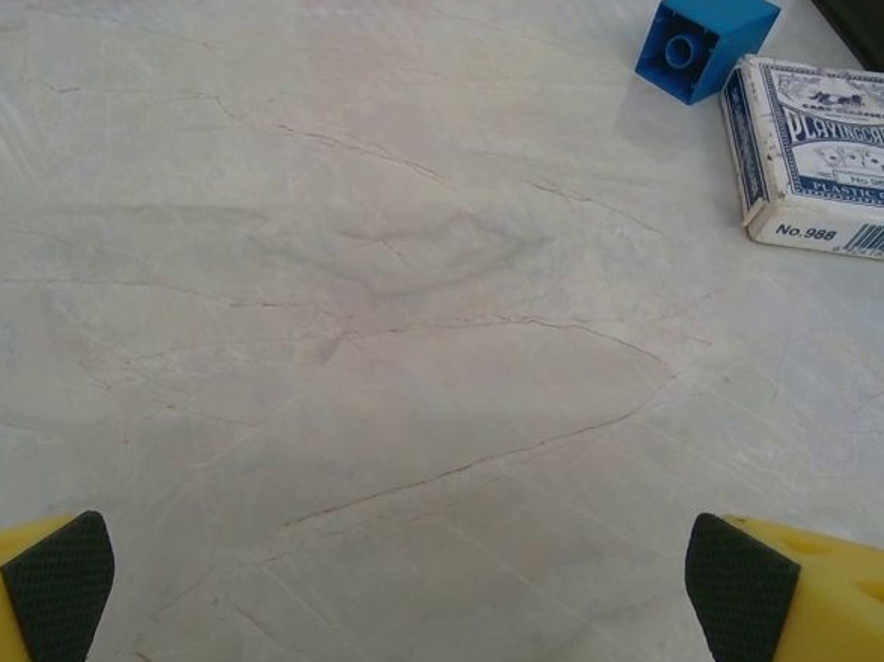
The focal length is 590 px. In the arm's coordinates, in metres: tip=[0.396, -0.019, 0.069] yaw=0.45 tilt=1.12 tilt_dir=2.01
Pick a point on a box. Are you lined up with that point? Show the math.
Box: pixel (804, 124)
Spot straight below the gripper: (389, 622)
Gap right in the image ~ 0.151 m
Gap up in the image ~ 0.160 m
Image right, in the arm's axes = (cos(yaw), sin(yaw)) = (cos(0.45), sin(0.45)) = (0.900, 0.435)
Image up, in the arm's axes = (-sin(yaw), cos(yaw)) = (-0.435, 0.900)
Move = gap right * image right + gap up * image up = 0.151 * (0.900, 0.435) + 0.160 * (-0.435, 0.900) = (0.066, 0.210) m
Target = tip + move = (0.396, -0.019) + (0.066, 0.210) = (0.462, 0.191) m
Length of the move = sqrt(0.066**2 + 0.210**2) = 0.220 m
Lined up (within 0.02 m)? 0.220 >= 0.02, so no
